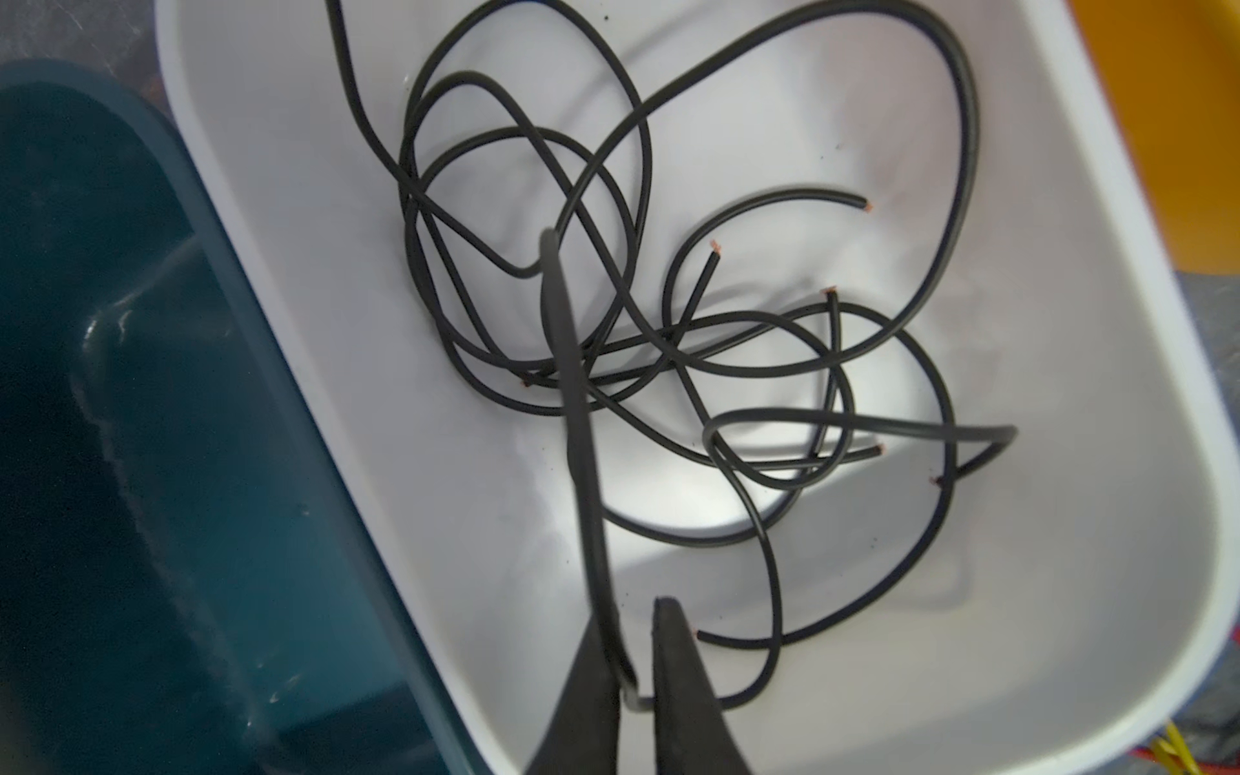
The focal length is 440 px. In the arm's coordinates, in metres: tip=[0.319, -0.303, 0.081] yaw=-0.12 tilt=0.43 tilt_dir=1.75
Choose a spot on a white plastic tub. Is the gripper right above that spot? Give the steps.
White plastic tub: pixel (1043, 639)
Going straight down, the gripper lands at: (647, 520)
Error right in the image ~ 0.094 m
Error up in the image ~ -0.006 m
Image right, in the arm's axes = (cos(yaw), sin(yaw)) = (cos(-0.12), sin(-0.12)) = (0.993, -0.120)
Image up, in the arm's axes = (-sin(yaw), cos(yaw)) = (0.120, 0.993)
Move = error right * image right + error up * image up = 0.094 * (0.993, -0.120) + (-0.006) * (0.120, 0.993) = (0.093, -0.017) m
Goal = tip + move = (0.319, -0.303) + (0.093, -0.017) = (0.412, -0.320) m
Length of the move = sqrt(0.093**2 + (-0.017)**2) = 0.095 m
Lined up (within 0.02 m)? 0.095 >= 0.02, so no
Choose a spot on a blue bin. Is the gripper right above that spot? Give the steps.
Blue bin: pixel (208, 639)
Going straight down, the gripper lands at: (647, 520)
Error right in the image ~ -0.190 m
Error up in the image ~ -0.057 m
Image right, in the arm's axes = (cos(yaw), sin(yaw)) = (cos(-0.12), sin(-0.12)) = (0.993, -0.120)
Image up, in the arm's axes = (-sin(yaw), cos(yaw)) = (0.120, 0.993)
Move = error right * image right + error up * image up = -0.190 * (0.993, -0.120) + (-0.057) * (0.120, 0.993) = (-0.196, -0.034) m
Goal = tip + move = (0.319, -0.303) + (-0.196, -0.034) = (0.123, -0.337) m
Length of the move = sqrt((-0.196)**2 + (-0.034)**2) = 0.199 m
Lined up (within 0.02 m)? 0.199 >= 0.02, so no
